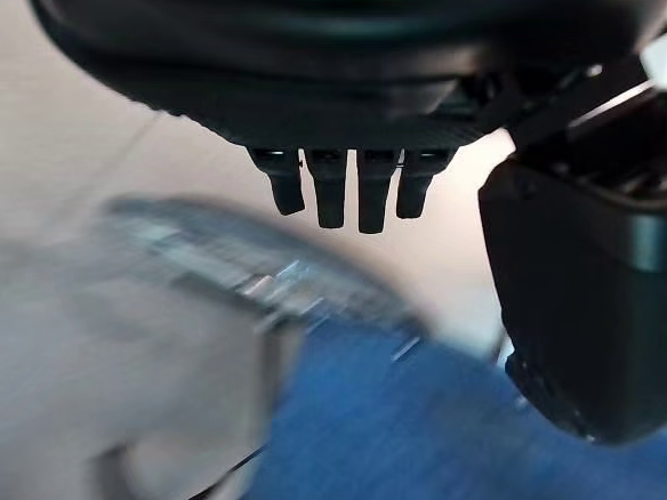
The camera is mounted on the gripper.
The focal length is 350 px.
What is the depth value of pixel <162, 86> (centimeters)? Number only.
6.5
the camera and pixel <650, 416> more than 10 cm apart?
no
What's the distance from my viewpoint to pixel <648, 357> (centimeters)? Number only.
5.5
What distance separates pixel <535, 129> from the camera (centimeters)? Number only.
6.0
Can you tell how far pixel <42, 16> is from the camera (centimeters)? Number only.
5.5
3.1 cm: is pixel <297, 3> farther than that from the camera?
yes
